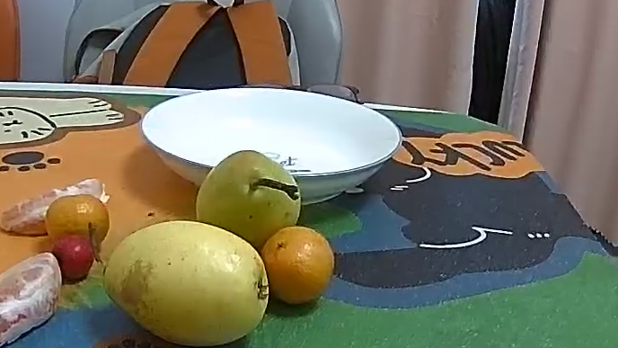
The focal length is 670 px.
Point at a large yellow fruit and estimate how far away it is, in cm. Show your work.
Position in the image: (188, 279)
Edges: (111, 257), (265, 308)
Apparent size = sqrt((265 - 111)^2 + (308 - 257)^2) = 162 px
Physical size: about 7.9 cm
Distance from the camera = focal length * physical size / apparent size = 670 * 7.9 / 162 = 32.7 cm
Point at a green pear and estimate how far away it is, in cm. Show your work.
Position in the image: (248, 193)
Edges: (207, 176), (297, 219)
Apparent size = sqrt((297 - 207)^2 + (219 - 176)^2) = 100 px
Physical size: about 5.6 cm
Distance from the camera = focal length * physical size / apparent size = 670 * 5.6 / 100 = 37.5 cm
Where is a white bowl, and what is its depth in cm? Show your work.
Position in the image: (332, 145)
Edges: (142, 118), (385, 161)
Apparent size = sqrt((385 - 142)^2 + (161 - 118)^2) = 247 px
Physical size: about 19.5 cm
Distance from the camera = focal length * physical size / apparent size = 670 * 19.5 / 247 = 52.9 cm
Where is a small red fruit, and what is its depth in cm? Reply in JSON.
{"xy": [73, 254], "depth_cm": 37.3}
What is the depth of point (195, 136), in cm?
56.6
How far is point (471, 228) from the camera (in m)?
0.47
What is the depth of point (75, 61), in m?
1.05
